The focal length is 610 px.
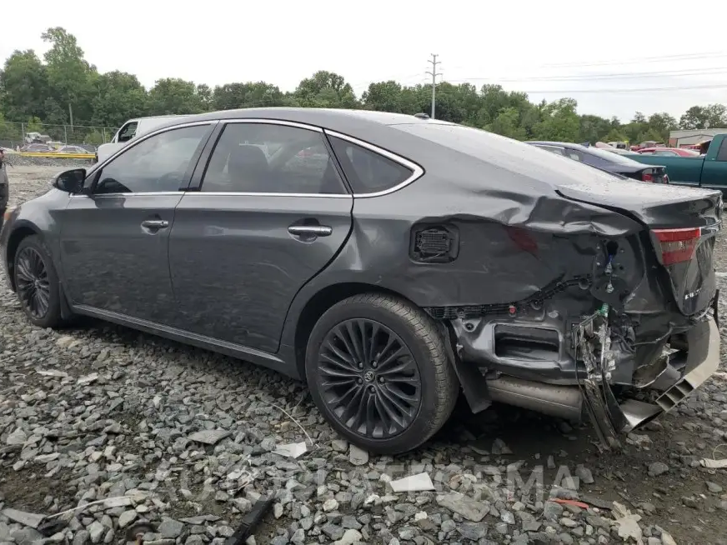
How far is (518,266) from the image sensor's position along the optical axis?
2.41 m

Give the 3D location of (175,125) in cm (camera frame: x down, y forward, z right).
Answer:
(-92, 378, -117)

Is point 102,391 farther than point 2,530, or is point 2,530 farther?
point 102,391

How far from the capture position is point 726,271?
726cm

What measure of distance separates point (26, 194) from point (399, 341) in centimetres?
1470

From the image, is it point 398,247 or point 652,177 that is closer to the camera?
point 398,247

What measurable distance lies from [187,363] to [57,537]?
176cm

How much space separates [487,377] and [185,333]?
6.19 feet

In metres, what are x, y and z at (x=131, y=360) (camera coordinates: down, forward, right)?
(0.58, 4.04, -1.54)

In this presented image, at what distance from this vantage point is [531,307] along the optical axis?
246 centimetres

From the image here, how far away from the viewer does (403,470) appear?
9.10ft

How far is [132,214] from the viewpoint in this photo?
3.74 m

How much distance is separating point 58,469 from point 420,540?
5.39 feet

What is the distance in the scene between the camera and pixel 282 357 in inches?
125

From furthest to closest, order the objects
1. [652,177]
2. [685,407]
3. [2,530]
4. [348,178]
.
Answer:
[652,177] > [685,407] > [348,178] > [2,530]

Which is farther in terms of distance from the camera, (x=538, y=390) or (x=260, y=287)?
(x=260, y=287)

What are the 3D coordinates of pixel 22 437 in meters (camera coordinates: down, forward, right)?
(0.81, 2.98, -1.67)

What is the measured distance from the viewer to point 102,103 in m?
78.3

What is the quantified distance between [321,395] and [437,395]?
65 centimetres

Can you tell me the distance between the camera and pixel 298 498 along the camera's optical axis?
2541 mm

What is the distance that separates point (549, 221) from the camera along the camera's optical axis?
7.79 ft

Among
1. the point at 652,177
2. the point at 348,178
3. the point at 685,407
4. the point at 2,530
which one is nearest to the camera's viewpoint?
the point at 2,530

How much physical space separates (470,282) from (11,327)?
12.5 ft
